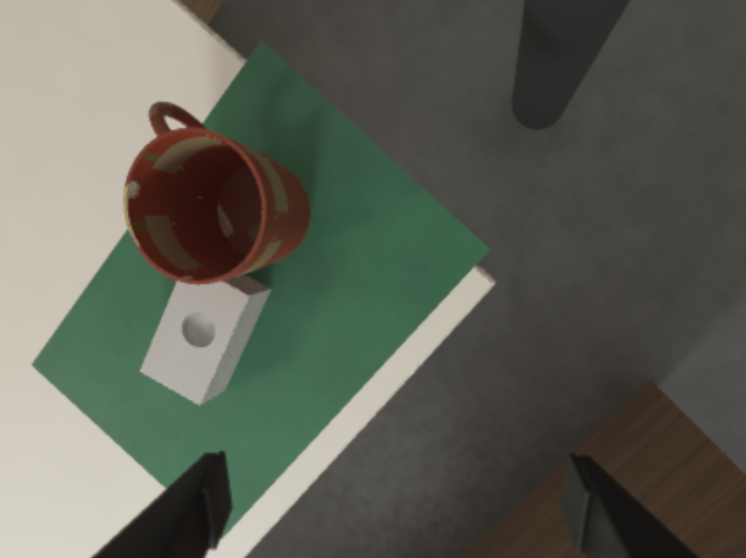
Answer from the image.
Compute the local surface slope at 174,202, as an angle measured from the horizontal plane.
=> About 86°.
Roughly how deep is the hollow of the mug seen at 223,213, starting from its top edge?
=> About 0.111 m.
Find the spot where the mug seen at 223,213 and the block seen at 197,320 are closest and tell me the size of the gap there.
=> About 0.010 m.
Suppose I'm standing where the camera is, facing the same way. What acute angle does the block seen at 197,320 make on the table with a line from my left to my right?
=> About 63°.
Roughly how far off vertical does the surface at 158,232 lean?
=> About 3°.
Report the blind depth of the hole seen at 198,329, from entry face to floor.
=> About 0.009 m.
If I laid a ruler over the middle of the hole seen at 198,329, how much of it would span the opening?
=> About 0.029 m.
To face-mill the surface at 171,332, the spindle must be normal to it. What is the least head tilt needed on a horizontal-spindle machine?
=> About 90°.
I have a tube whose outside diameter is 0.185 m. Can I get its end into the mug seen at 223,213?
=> No.
